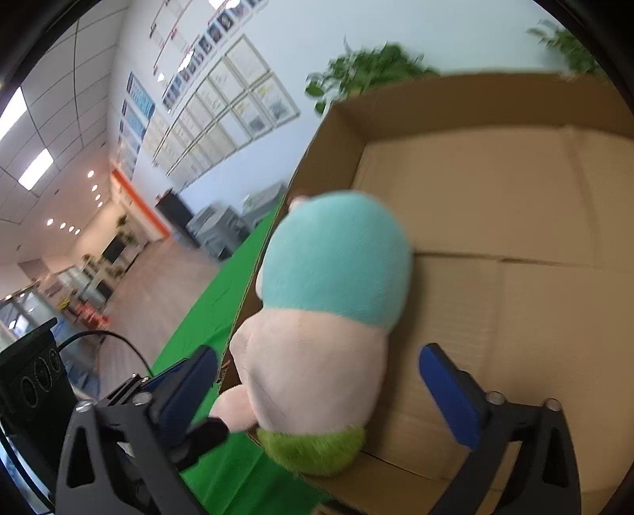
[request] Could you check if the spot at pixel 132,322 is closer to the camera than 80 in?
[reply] no
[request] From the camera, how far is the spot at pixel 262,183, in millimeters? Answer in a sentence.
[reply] The depth of the spot at pixel 262,183 is 1905 mm.
